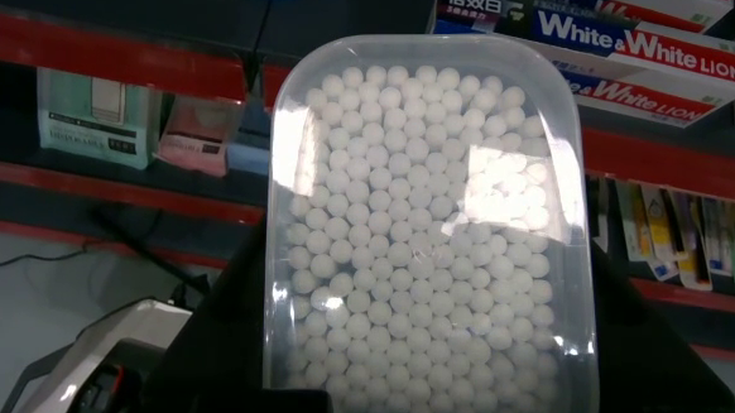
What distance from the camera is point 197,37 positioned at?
31.9 centimetres

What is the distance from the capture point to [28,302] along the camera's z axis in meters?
1.095

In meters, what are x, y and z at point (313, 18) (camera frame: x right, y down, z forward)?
(-0.044, -0.152, 0.336)

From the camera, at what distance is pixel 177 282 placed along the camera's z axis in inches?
42.98

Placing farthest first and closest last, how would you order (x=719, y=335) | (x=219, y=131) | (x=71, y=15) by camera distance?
(x=719, y=335) > (x=219, y=131) > (x=71, y=15)

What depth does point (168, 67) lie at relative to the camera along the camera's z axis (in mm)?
329

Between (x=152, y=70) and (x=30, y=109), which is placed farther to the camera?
(x=30, y=109)

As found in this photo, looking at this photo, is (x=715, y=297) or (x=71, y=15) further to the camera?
(x=715, y=297)

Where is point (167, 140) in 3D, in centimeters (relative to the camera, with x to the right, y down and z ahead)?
(-33.8, -11.0, 69.9)

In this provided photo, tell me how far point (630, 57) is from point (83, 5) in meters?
0.405

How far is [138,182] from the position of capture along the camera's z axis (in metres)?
0.696

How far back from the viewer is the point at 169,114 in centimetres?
71.2

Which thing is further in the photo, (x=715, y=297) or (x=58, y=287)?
(x=58, y=287)

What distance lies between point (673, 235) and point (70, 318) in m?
1.400

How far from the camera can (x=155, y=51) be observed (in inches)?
12.64

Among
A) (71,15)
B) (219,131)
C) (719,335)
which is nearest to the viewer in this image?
(71,15)

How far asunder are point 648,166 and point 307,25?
0.304 m

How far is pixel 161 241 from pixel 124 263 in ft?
0.424

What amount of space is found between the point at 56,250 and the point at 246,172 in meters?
0.773

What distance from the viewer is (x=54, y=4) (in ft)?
1.046

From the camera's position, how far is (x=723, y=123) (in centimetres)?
33.5

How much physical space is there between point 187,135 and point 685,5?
67.6cm

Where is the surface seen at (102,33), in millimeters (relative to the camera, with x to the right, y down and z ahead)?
(-202, -132, 316)
